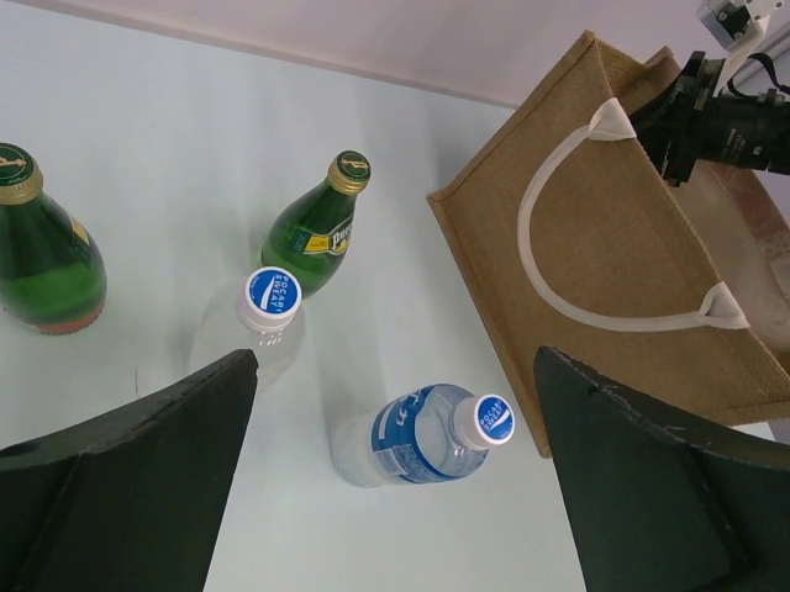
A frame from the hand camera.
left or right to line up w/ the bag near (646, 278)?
right
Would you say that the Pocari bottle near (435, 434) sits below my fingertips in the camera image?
yes
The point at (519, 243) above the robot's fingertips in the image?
yes
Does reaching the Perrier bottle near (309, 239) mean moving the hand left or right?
left
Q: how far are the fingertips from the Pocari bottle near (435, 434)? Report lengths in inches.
~6.4 in
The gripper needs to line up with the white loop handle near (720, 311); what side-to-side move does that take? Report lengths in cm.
right: 23.6 cm
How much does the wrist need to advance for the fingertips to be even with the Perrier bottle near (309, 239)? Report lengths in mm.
~194 mm
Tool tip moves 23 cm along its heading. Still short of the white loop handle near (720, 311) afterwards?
no
